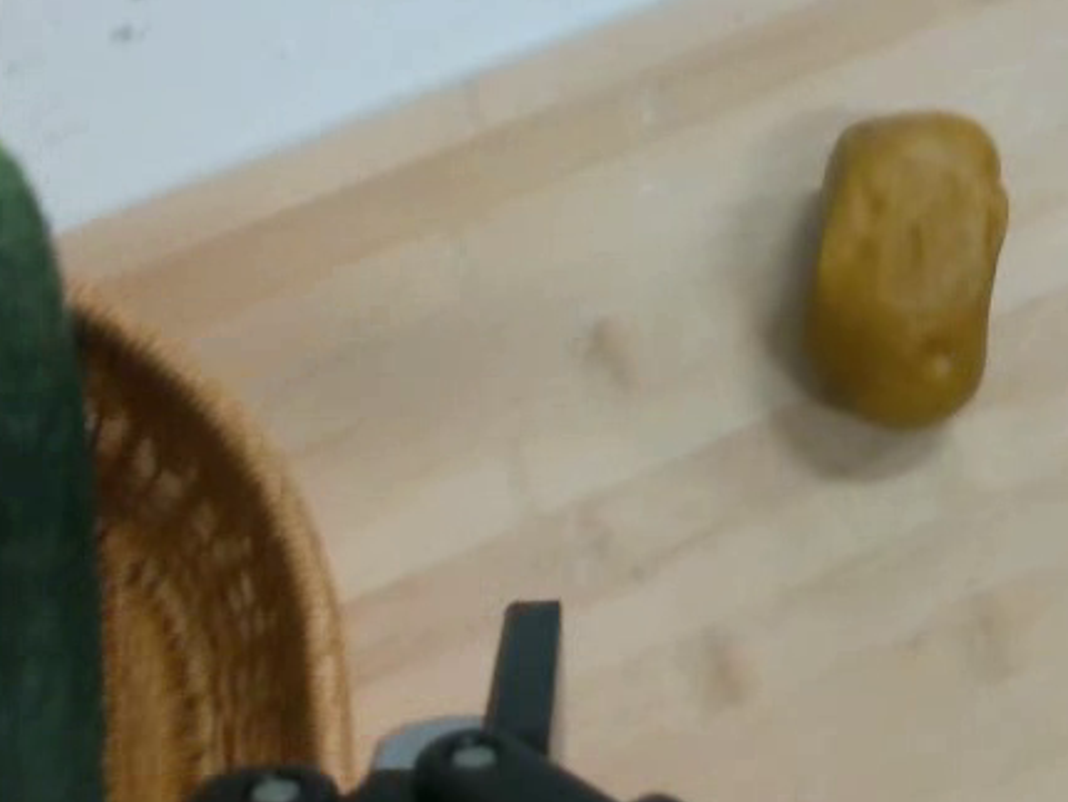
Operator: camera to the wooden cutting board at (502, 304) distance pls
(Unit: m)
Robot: 0.465m
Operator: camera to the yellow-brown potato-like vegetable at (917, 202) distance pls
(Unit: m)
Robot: 0.427m
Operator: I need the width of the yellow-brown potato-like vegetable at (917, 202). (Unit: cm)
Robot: 4.9cm
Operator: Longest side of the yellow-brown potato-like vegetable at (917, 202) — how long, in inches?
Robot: 3.7in
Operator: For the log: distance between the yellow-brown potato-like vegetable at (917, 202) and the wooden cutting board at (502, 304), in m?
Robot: 0.130m
